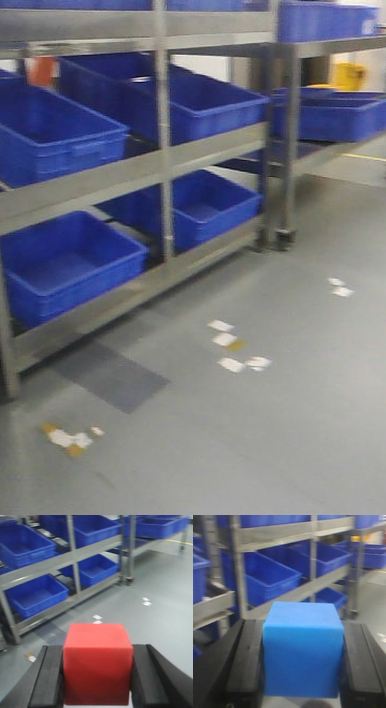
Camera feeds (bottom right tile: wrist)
The blue block at pixel (304, 649) measures 3.3 cm across.
